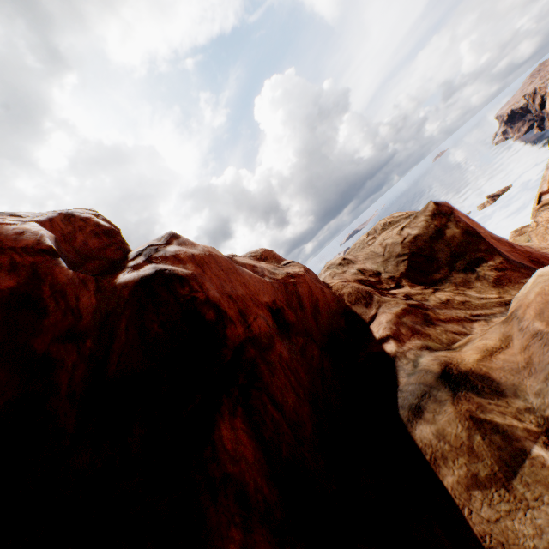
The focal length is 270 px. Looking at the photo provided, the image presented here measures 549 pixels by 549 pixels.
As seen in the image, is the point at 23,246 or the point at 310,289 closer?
the point at 23,246

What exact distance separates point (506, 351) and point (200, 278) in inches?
238

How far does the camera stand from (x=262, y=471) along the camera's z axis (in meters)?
4.11

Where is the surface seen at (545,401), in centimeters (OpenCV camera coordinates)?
(397, 187, 403)

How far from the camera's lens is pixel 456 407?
4.48m

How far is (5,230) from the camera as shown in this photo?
470 cm

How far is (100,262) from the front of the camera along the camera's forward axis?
19.6ft

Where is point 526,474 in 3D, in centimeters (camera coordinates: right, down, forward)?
(327, 260, 356)

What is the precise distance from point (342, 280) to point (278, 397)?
23.9 feet

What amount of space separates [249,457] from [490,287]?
9538mm

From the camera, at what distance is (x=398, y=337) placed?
23.4 ft

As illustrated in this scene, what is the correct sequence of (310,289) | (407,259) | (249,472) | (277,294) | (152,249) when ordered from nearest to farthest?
(249,472) → (152,249) → (277,294) → (310,289) → (407,259)

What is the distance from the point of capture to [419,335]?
7.25m

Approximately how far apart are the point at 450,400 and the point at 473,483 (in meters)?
1.24

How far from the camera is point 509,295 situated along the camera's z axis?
877 centimetres

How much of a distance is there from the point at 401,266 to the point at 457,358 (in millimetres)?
6796

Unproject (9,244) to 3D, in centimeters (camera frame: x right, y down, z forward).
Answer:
(-426, -48, 442)

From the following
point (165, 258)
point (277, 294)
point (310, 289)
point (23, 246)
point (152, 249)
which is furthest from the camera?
point (310, 289)

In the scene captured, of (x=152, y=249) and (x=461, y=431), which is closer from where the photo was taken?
(x=461, y=431)

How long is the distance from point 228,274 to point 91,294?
303 cm

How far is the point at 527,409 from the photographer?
4.16m

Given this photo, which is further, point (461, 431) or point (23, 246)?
point (23, 246)

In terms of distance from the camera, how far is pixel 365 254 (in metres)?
14.6
